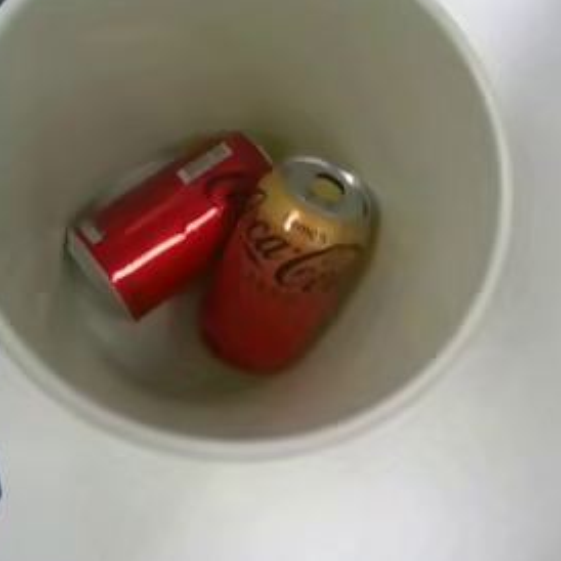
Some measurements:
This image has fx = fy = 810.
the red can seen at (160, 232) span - 116 mm
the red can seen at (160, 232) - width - 61 mm
